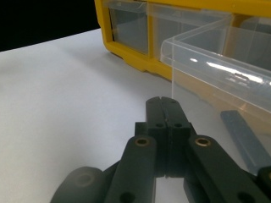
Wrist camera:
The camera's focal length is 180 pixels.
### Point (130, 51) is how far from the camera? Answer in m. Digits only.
0.319

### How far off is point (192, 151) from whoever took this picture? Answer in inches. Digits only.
2.6

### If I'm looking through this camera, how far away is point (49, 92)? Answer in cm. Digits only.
27.7

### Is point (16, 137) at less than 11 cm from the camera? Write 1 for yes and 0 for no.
0

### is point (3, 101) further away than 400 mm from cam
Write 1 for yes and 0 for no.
0

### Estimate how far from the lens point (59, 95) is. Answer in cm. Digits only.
26.8

